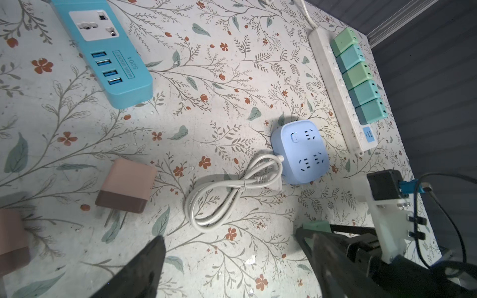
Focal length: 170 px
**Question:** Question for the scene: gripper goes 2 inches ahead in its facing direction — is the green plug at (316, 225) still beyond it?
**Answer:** yes

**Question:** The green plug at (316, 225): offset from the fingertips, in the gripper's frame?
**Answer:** right: 4.9 inches, down: 5.2 inches and forward: 4.8 inches

